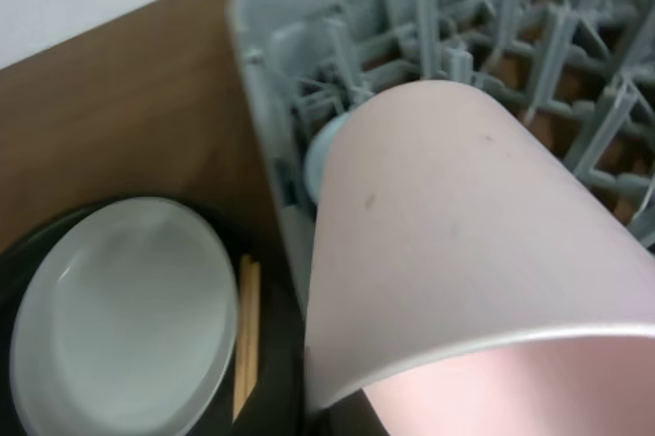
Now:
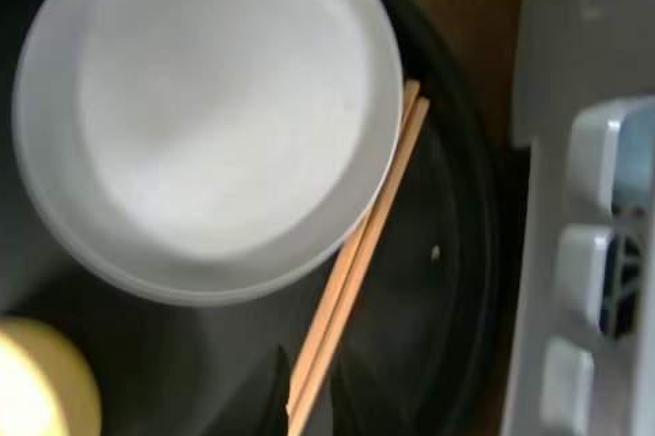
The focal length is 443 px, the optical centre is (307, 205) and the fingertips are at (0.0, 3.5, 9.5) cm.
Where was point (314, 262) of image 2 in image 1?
[212, 395]
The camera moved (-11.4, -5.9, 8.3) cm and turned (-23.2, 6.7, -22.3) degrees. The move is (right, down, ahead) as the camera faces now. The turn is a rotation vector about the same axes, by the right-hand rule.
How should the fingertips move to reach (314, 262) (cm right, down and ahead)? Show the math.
In image 1: (212, 395)
Lens distortion: small
With the camera's turn undone = (212, 395) rotated by (23.2, -6.7, 22.3) degrees = (135, 155)
Shift in x = 135 - 314 = -179 px
Pixels from centre = 135 - 307 = -172 px
Depth = (focal length * move right - pixels from centre * move ahead) / shift = (443 * (-11.4) - (-172) * 8.3) / (-179) = (-5050.2 - (-1427.6)) / (-179) = -3622.6 / (-179) = 20.2 cm
Right of the camera = (x - centre x) * depth / focal length = (314 - 307) * 20.2 / 443 = 0.3 cm
Down from the camera = (y - centre y) * depth / focal length = (262 - 205) * 20.2 / 443 = 2.6 cm
From the fingertips = (right, down, depth) - fingertips = (0.3, 2.6, 20.2) - (0.0, 3.5, 9.5) = (0.3, -0.9, 10.7) cm
Between the fingers? no
